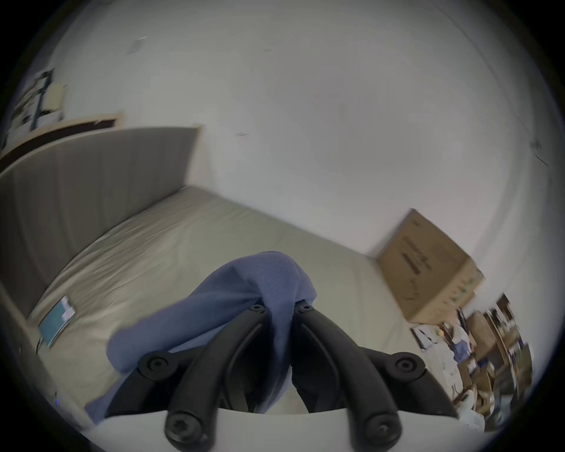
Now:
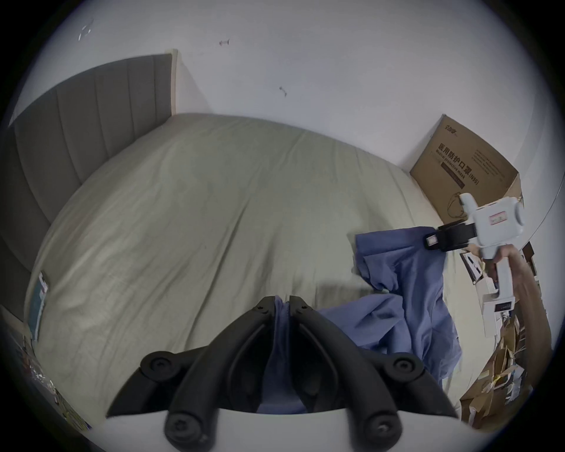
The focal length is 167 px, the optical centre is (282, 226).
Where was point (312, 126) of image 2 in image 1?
[297, 221]
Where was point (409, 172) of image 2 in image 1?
[375, 259]
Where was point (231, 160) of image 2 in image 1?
[232, 255]
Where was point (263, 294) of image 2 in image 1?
hidden
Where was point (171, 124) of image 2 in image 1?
[185, 197]
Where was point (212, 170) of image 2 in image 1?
[218, 263]
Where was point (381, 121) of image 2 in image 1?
[354, 219]
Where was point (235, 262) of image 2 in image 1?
hidden
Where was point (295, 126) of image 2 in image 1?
[282, 220]
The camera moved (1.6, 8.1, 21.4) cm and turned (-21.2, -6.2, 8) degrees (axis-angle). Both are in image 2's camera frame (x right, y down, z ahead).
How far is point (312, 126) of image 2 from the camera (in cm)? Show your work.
Same point in image 1: (297, 221)
Lens distortion: too large to triangulate
Estimated depth ≈ 76.2 cm
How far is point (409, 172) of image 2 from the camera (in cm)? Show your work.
Same point in image 1: (375, 259)
Lens distortion: too large to triangulate
Estimated depth ≈ 89.2 cm
